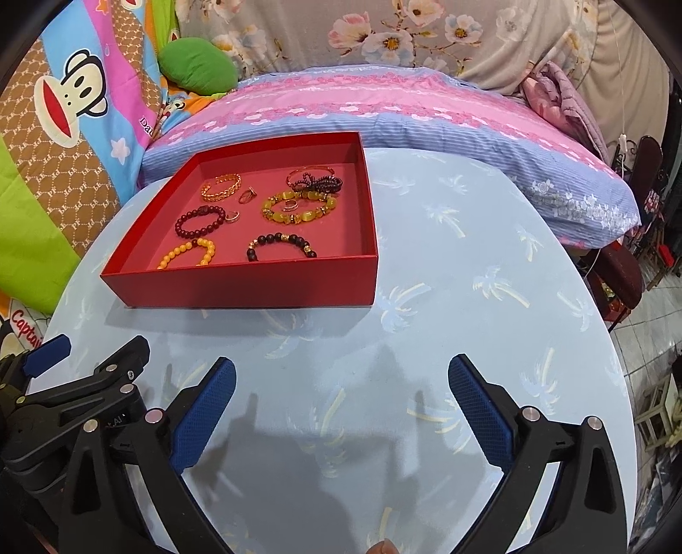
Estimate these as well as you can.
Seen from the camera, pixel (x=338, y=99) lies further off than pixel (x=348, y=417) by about 14 inches.
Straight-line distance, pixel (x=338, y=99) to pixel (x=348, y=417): 24 inches.
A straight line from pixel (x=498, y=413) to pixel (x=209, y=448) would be 6 inches long.
